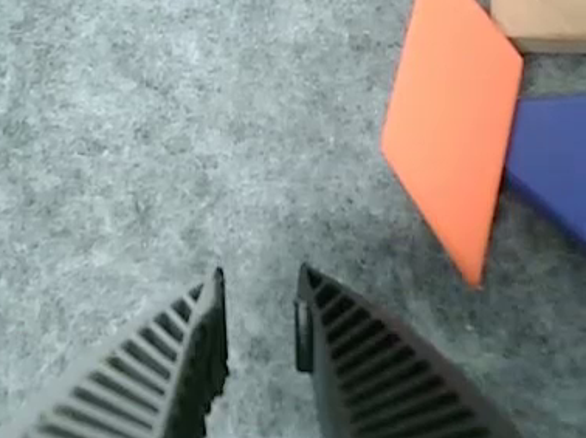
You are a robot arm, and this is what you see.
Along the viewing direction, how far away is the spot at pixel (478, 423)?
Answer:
90 mm
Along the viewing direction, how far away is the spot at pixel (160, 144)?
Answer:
168 mm
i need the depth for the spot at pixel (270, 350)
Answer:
159 mm
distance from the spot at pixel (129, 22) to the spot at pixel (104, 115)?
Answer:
24 mm
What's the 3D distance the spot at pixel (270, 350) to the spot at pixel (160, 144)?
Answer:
55 mm
